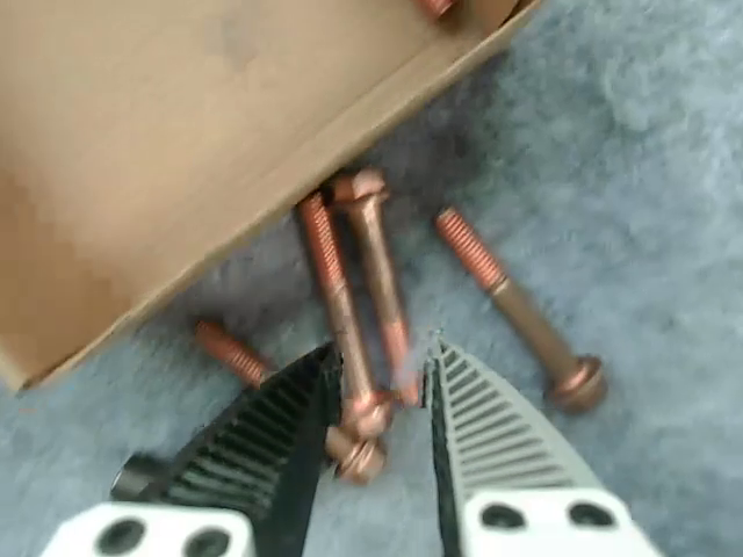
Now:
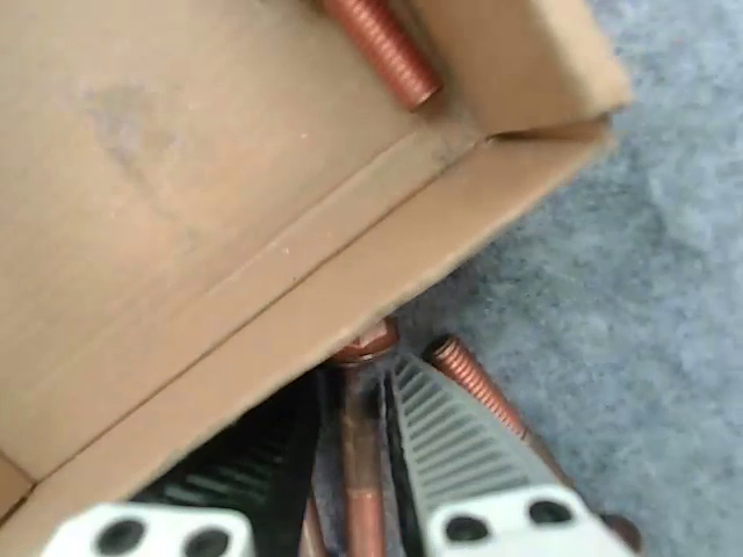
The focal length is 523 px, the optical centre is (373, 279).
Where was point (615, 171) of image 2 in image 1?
[579, 73]
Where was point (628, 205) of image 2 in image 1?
[589, 101]
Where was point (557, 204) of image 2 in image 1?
[539, 98]
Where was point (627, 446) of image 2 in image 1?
[589, 298]
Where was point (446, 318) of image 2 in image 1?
[452, 188]
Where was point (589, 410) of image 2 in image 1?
[560, 266]
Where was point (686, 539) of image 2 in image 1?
[639, 383]
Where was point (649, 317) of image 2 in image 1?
[605, 189]
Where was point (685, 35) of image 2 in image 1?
out of view
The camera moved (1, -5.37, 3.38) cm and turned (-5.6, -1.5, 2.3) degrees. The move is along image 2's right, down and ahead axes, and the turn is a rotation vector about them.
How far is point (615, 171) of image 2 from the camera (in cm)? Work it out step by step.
In image 1: (579, 73)
Lens distortion: small
With the camera's turn undone = (579, 73) rotated by (5.6, 1.5, -2.3) degrees = (595, 0)
Parallax in y = 0 − 171 = -171 px
Pixels from centre = 0 − 279 = -279 px
Depth = (focal length × move down − pixels from centre × move ahead) / parallax = (523 × (-5.37) − (-279) × 3.38) / (-171) = (-2808.51 − (-943.02)) / (-171) = -1865.49 / (-171) = 10.9 cm
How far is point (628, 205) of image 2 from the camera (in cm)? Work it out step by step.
In image 1: (589, 101)
Lens distortion: small
With the camera's turn undone = (589, 101) rotated by (5.6, 1.5, -2.3) degrees = (606, 30)
Parallax in y = 30 − 205 = -175 px
Pixels from centre = 30 − 279 = -249 px
Depth = (focal length × move down − pixels from centre × move ahead) / parallax = (523 × (-5.37) − (-249) × 3.38) / (-175) = (-2808.51 − (-841.62)) / (-175) = -1966.89 / (-175) = 11.2 cm
